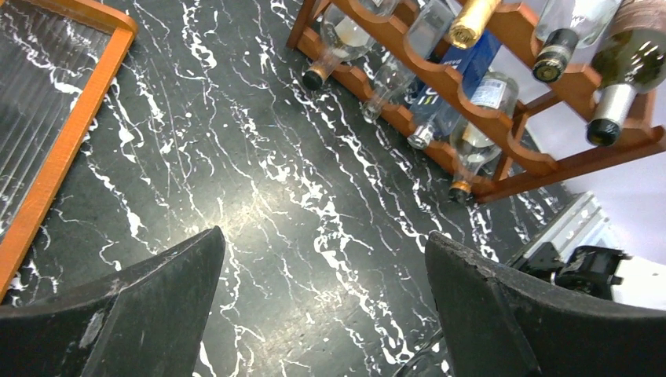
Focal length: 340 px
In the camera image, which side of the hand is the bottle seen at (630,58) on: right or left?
right
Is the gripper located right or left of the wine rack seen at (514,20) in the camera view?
left
